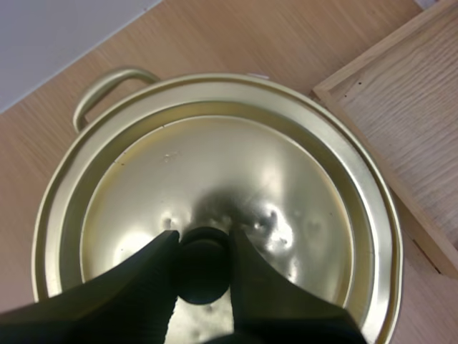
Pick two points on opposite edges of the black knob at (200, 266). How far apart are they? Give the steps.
Physical size: about 3.2 cm
Edges: (200, 227), (200, 304)
Size in the image = 304 - 227 = 77 px
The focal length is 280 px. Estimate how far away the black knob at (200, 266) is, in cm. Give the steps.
Depth = focal length * physical size / size in the image = 280 * 3.2 / 77 = 11.6 cm
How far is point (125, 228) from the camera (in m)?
0.142
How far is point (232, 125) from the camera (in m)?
0.141
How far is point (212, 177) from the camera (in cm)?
14.1
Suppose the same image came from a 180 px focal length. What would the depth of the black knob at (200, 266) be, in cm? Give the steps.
Depth = focal length * physical size / size in the image = 180 * 3.2 / 77 = 7.5 cm
